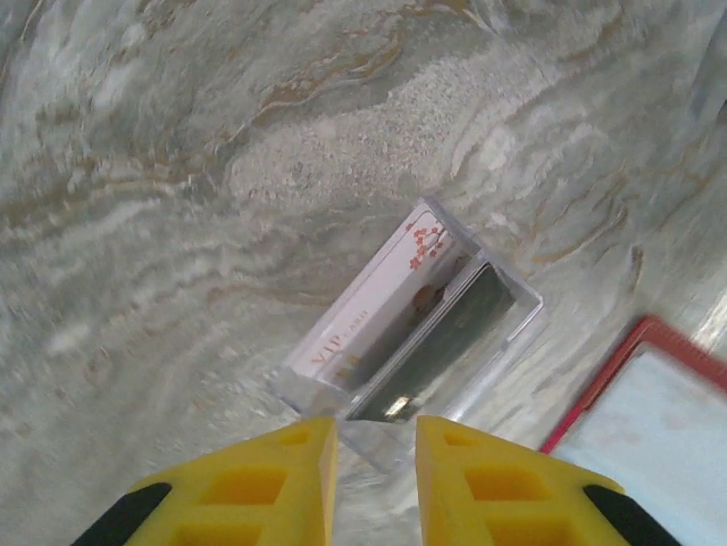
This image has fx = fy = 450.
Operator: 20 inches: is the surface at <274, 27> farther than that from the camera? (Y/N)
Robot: N.
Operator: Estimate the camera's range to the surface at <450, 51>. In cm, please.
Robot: 23.8
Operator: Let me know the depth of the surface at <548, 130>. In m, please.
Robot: 0.230
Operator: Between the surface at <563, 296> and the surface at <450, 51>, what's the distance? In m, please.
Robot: 0.143
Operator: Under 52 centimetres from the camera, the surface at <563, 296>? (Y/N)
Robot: Y.
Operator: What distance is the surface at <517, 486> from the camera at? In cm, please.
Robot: 7.0
